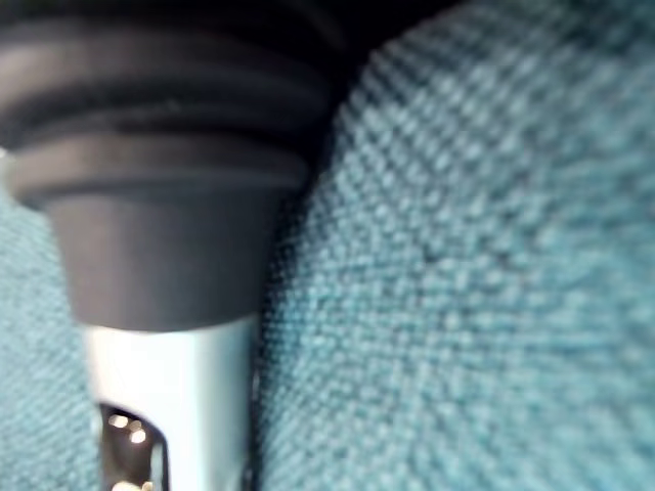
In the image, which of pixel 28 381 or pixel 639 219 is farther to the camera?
pixel 28 381

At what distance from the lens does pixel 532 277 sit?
0.068 meters

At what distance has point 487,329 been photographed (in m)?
0.072

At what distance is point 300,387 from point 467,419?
0.136 feet

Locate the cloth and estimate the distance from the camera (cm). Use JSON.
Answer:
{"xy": [482, 256], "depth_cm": 7.3}

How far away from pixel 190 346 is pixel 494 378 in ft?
0.225

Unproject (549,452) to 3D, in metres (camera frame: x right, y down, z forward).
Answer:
(0.045, 0.039, 0.060)

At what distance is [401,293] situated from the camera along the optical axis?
3.32 inches

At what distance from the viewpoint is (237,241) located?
6.3cm

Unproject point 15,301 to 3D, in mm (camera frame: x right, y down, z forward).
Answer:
(-104, 15, 105)

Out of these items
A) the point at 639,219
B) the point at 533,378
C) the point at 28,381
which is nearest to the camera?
the point at 639,219

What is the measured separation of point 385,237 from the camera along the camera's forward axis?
0.281 feet

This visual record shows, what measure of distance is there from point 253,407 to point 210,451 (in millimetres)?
13

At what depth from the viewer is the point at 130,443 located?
0.067 meters

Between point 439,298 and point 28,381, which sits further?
point 28,381

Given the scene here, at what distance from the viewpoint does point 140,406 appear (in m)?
0.066

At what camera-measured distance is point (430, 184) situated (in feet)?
0.213

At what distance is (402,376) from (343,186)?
5.4 cm
